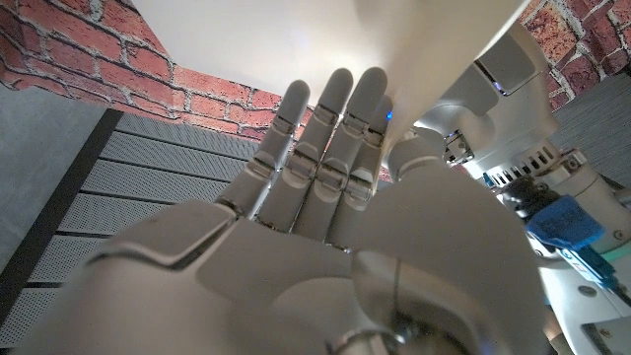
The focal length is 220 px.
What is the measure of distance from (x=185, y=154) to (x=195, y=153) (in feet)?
0.188

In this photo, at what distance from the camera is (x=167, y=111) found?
2.083ft

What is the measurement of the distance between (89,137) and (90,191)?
0.326 metres

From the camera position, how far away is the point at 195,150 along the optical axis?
1.458 metres

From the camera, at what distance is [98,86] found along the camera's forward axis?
0.572m

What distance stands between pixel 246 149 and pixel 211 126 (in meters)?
0.995

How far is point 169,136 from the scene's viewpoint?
4.685 feet

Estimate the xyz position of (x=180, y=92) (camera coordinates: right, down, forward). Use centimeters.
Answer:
(-36.7, -22.7, 58.0)

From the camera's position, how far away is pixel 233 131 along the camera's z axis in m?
0.716

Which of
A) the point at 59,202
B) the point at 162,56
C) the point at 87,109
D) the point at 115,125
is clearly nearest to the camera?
the point at 162,56

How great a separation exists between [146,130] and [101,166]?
320 millimetres

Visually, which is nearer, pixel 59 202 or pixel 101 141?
pixel 59 202

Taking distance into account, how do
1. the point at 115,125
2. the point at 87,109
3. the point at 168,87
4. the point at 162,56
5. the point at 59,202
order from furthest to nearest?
the point at 115,125
the point at 87,109
the point at 59,202
the point at 168,87
the point at 162,56

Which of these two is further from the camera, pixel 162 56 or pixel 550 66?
pixel 550 66

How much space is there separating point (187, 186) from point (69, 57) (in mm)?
865

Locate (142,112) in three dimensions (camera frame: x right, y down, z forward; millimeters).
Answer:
(-527, -199, 652)

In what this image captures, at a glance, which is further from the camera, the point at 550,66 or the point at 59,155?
the point at 59,155

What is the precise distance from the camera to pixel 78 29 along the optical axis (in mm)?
473

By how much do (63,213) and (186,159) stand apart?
0.578m

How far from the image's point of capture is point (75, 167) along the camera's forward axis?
111.0 cm

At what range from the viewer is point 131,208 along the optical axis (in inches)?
44.41

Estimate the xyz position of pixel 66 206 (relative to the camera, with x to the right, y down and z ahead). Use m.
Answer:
(-1.177, 0.092, 1.020)

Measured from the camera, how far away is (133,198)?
115.4 centimetres
